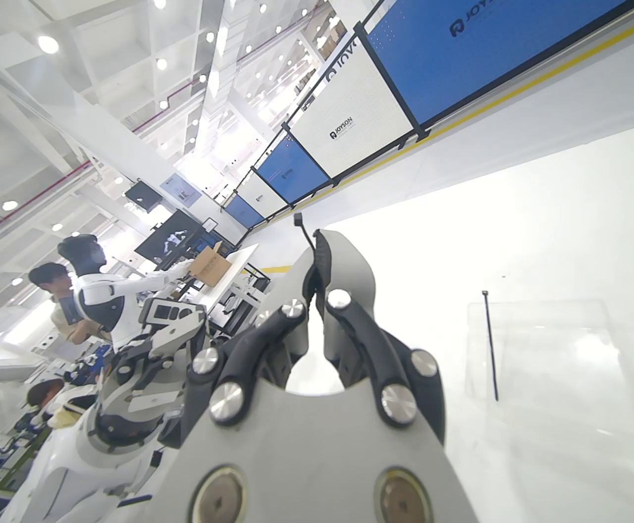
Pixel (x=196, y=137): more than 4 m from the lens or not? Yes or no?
Yes

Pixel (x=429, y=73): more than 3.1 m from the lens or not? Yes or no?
No

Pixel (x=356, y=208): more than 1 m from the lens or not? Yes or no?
Yes

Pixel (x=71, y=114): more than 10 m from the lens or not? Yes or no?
No

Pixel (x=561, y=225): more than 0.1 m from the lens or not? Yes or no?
Yes

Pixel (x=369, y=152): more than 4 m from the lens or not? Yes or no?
No

